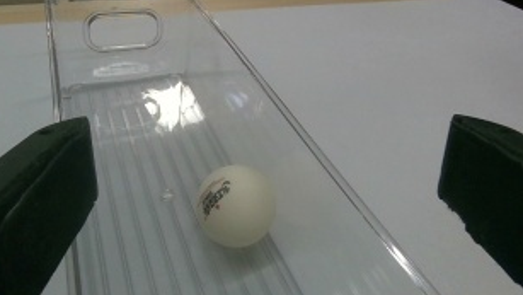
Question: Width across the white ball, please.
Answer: 3.8 centimetres

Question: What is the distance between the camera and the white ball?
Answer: 17.4 centimetres

